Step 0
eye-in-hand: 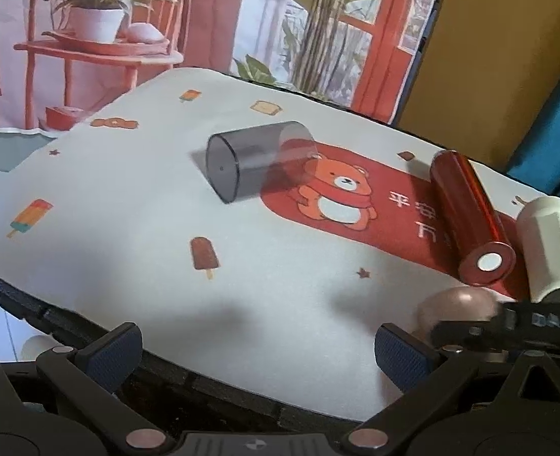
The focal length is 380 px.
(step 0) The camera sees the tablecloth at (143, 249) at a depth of 30 cm.
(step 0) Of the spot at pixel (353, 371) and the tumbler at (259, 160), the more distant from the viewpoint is the tumbler at (259, 160).
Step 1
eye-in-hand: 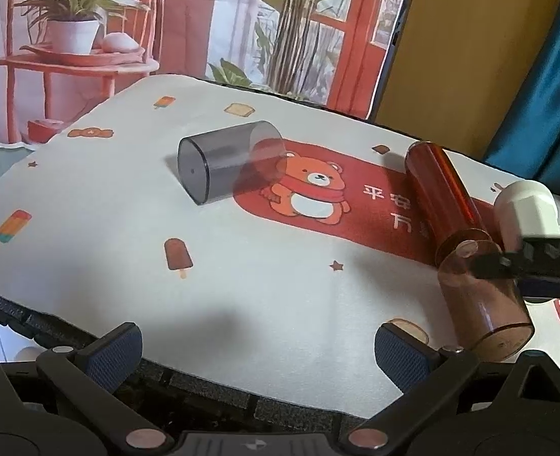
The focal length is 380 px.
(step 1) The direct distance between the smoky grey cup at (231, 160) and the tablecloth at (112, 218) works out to 12 cm.
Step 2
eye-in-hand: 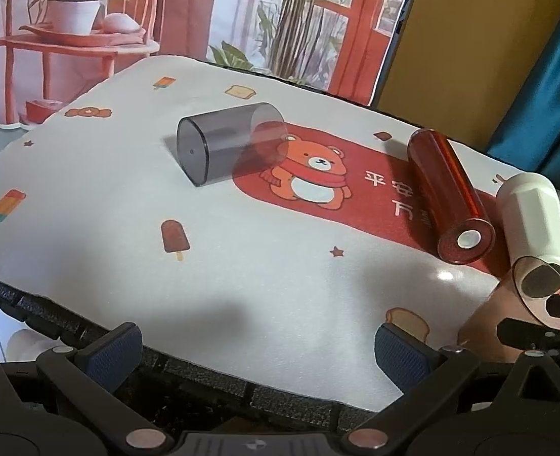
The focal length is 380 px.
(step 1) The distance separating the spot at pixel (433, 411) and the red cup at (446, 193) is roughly 37 cm.
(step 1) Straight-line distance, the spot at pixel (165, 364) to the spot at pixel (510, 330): 24 cm.
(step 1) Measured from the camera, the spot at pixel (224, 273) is 31 cm away.
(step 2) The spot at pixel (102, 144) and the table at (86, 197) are 9 cm apart.
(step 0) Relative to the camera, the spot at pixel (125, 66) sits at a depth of 77 cm.
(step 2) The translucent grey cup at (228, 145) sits 34 cm from the camera.
